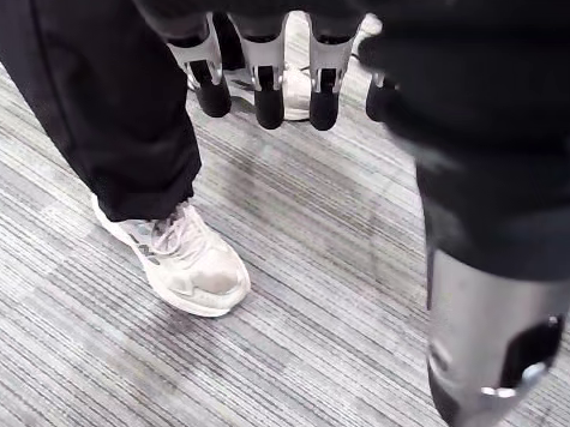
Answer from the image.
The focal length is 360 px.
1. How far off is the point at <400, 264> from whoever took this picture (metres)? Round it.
0.58
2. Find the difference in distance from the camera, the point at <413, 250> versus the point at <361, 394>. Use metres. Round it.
0.12
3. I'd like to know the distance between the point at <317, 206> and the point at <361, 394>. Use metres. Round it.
0.29
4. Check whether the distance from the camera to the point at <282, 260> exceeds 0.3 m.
Yes
